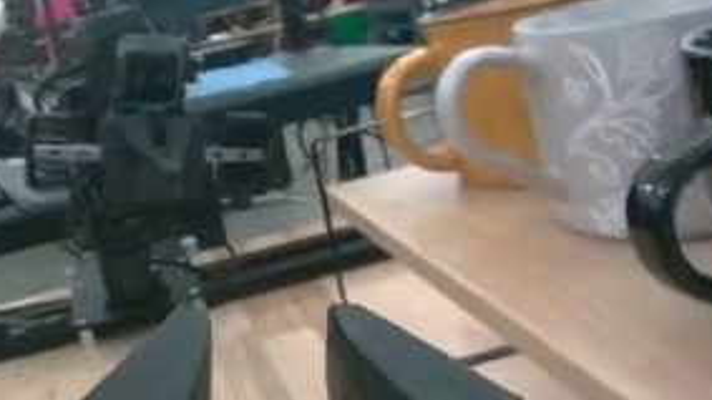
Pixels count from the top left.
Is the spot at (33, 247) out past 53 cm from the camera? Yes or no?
yes
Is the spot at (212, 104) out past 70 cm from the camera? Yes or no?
yes
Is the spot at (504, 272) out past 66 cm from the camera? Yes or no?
no
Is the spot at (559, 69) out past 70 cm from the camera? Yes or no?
no
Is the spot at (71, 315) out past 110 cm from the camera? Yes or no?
no
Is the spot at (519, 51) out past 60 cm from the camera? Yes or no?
no
